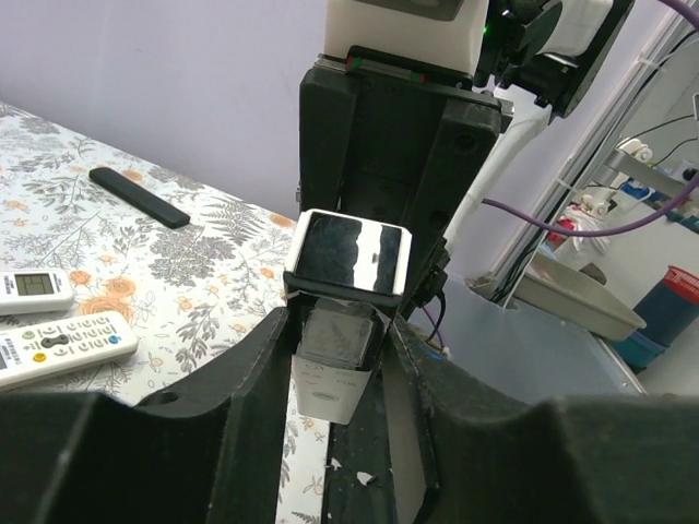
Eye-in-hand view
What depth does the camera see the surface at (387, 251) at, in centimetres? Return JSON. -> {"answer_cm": 11.4}
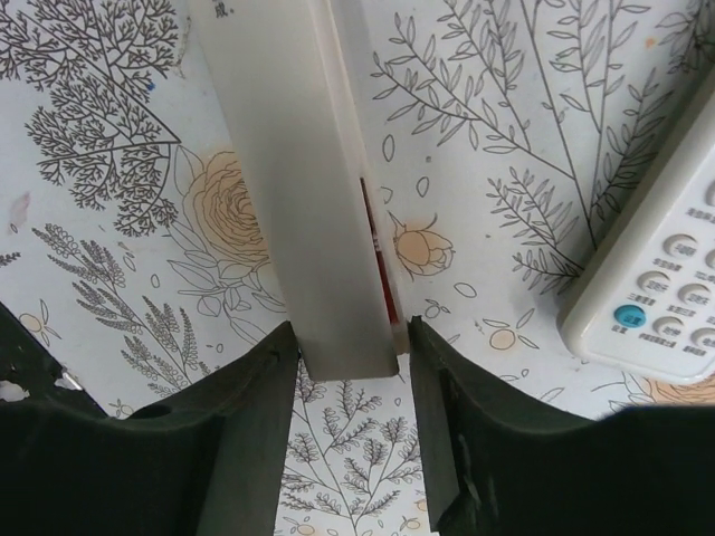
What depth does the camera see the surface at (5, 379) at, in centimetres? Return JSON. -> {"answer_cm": 18.7}
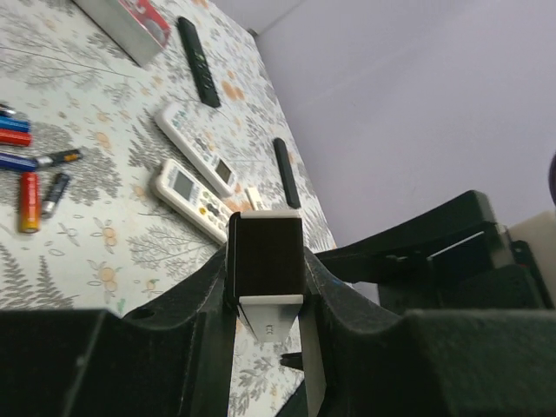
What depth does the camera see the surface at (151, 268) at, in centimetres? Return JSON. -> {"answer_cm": 30.9}
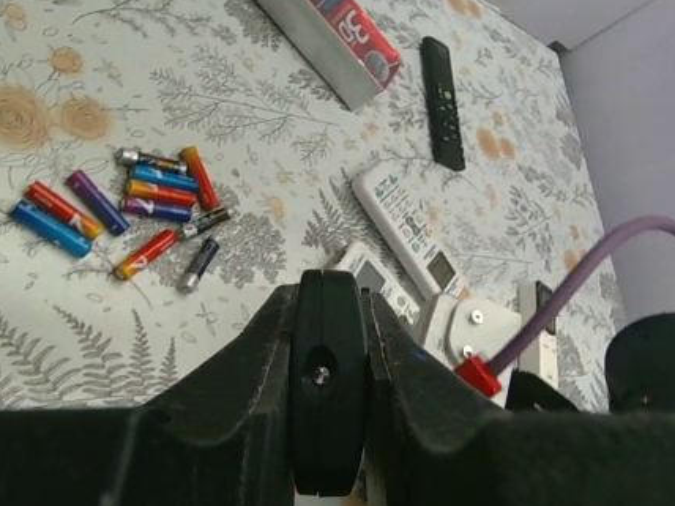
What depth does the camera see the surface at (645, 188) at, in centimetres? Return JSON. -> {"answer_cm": 84.4}
